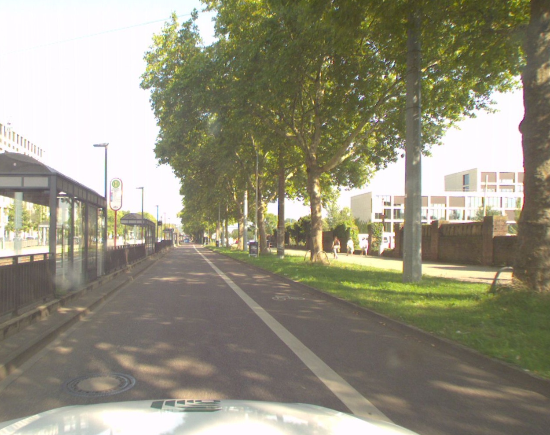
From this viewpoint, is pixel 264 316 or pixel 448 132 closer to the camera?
pixel 264 316

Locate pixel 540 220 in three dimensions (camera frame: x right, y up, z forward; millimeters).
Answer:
(4974, -96, 9717)

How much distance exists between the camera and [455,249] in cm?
2756

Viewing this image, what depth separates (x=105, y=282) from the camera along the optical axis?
41.1 ft

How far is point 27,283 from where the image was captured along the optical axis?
20.9 ft

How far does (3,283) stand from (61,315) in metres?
1.91

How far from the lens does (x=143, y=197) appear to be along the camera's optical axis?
27.3 metres

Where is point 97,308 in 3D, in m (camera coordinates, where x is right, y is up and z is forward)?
(-4.02, -2.01, 8.92)

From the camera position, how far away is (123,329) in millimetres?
6830

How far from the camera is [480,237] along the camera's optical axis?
25554mm

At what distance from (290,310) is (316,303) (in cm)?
128

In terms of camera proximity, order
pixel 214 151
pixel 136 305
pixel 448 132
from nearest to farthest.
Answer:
pixel 136 305, pixel 448 132, pixel 214 151

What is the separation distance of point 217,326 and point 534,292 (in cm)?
625

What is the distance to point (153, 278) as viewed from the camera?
1611 cm

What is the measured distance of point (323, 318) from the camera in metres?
8.22

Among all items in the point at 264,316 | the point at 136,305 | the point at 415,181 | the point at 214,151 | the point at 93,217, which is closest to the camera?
the point at 264,316

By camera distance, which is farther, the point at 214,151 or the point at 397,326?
the point at 214,151

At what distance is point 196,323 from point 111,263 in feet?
26.2

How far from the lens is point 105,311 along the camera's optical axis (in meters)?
8.54

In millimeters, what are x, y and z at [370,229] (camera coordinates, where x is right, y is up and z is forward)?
(7499, -1086, 38730)

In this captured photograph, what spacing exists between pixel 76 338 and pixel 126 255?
1259cm

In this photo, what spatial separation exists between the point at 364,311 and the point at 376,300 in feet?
3.74

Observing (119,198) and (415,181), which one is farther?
(119,198)
